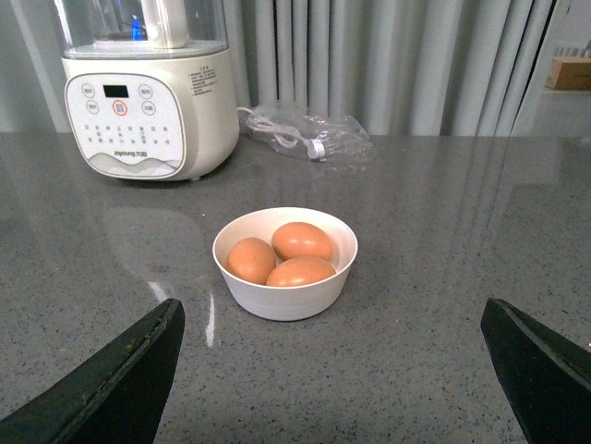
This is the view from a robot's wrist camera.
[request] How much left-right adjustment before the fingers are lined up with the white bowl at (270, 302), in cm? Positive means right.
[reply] -3
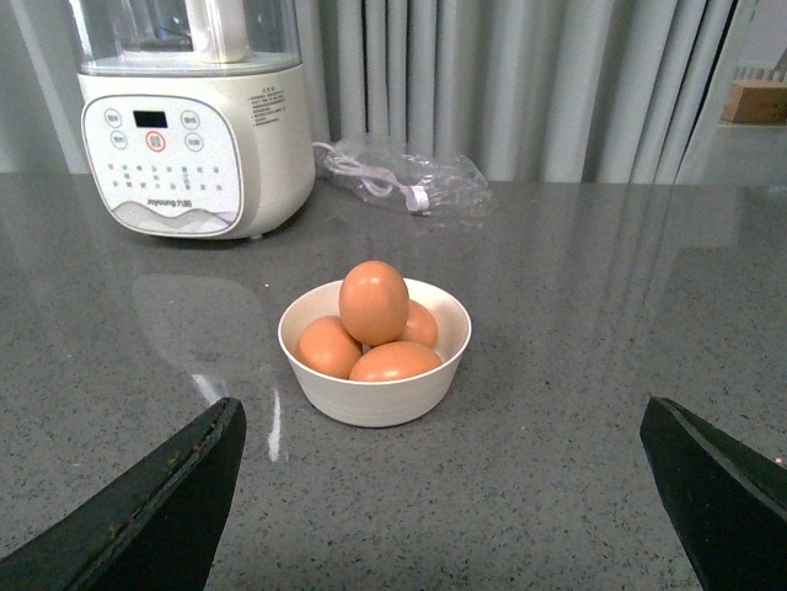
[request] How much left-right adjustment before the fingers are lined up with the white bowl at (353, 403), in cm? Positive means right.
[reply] -3
